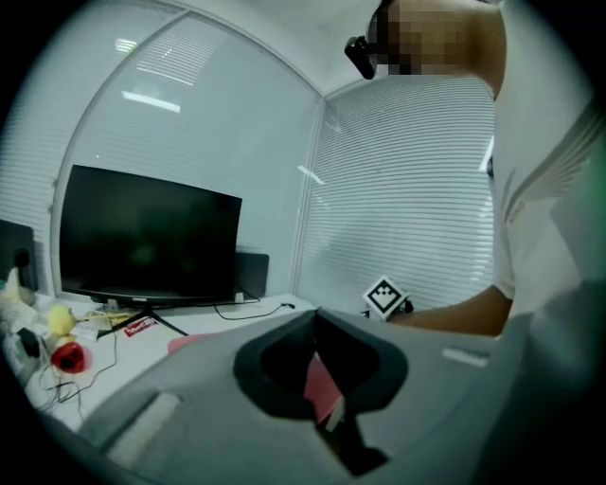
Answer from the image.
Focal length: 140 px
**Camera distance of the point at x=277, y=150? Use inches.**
31.4in

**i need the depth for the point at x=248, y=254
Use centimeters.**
68.6cm

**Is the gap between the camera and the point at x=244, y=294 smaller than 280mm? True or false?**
false

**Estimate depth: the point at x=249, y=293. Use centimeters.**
70.3cm

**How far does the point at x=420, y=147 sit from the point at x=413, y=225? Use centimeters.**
42.0cm

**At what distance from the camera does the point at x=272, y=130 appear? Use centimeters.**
74.9cm

